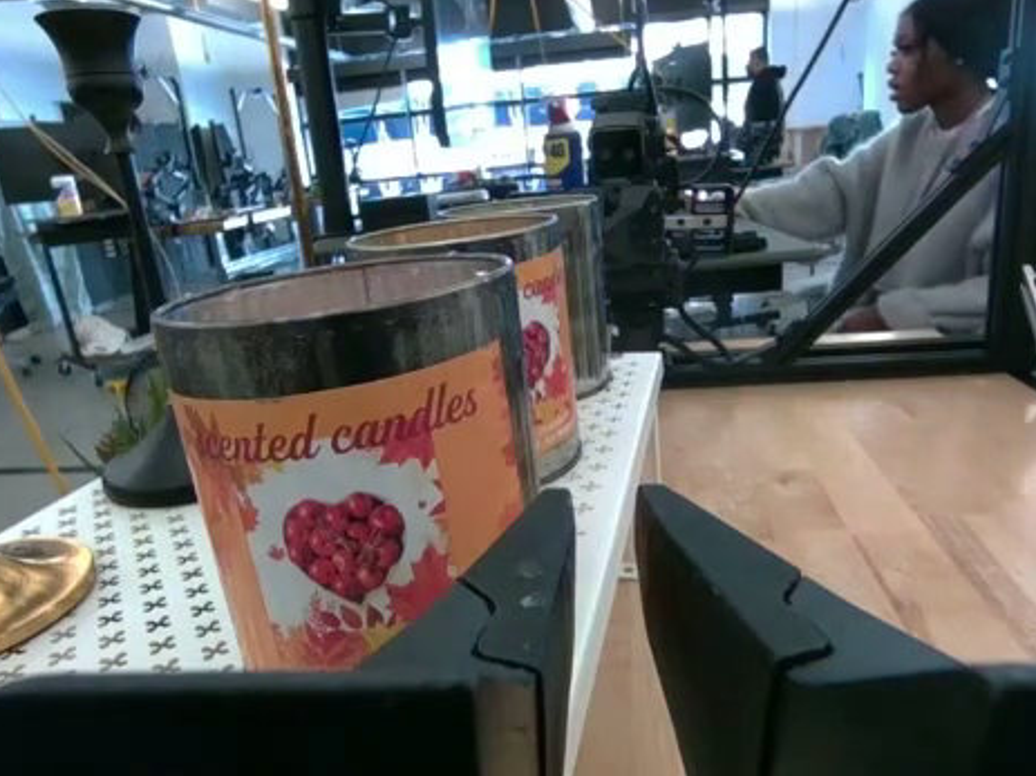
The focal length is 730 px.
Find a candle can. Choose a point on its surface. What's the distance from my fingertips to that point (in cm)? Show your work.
Where the fingertips would meet: at (596, 511), depth ≈ 11.0 cm
Candle can: at (352, 396), depth ≈ 12.1 cm
Ahead = object depth − fingertip depth = 12.1 − 11.0 = 1.1 cm
Right of the fingertips ≈ -4.0 cm
Down from the fingertips ≈ -1.7 cm
Total distance = √(ahead² + right² + down²) = √(1.1² + (-4.0)² + (-1.7)²) = 4.5 cm
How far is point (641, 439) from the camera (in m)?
0.294
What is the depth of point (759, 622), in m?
0.064
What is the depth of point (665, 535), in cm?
8.7
